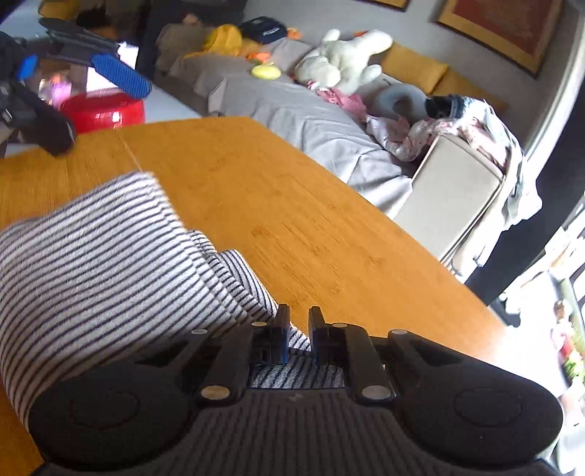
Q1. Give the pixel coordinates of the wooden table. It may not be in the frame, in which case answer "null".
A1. [292, 205]

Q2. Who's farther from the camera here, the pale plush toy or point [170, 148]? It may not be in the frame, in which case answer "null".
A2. The more distant is the pale plush toy.

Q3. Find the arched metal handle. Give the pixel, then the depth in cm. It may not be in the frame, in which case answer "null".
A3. null

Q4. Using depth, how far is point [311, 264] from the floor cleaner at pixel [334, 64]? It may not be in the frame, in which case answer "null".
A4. null

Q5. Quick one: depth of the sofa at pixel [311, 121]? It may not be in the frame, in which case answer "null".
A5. Close to 97.5 centimetres.

